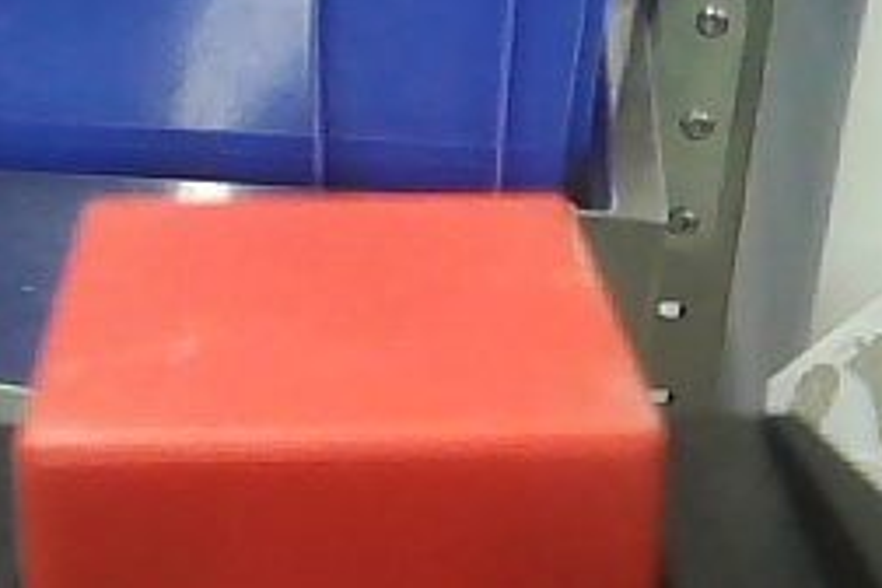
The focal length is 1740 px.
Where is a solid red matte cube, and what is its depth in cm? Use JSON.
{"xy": [341, 442], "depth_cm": 8.4}
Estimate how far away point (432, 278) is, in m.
0.098
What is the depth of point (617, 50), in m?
0.702
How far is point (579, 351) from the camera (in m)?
0.091
